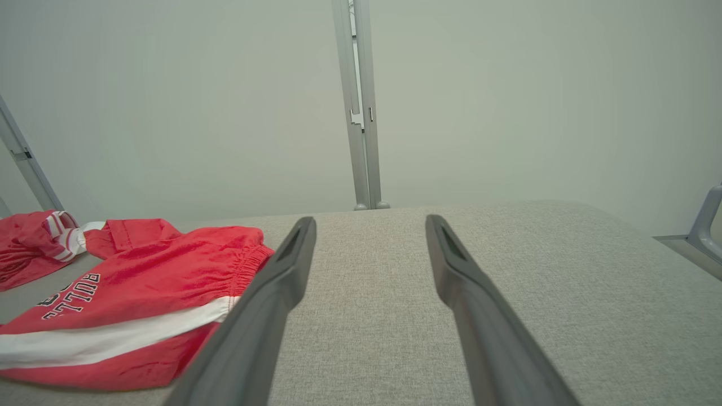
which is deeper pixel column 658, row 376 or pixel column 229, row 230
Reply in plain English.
That would be pixel column 229, row 230.
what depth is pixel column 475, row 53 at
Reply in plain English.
It's about 24.8 inches away.
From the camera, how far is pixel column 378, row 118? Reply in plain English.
Pixel column 378, row 118 sits about 27.8 inches away.
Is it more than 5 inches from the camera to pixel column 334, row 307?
yes
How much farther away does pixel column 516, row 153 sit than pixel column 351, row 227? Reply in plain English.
11.5 inches behind.
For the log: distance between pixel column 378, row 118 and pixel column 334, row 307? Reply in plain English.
About 21.1 inches, straight-line.
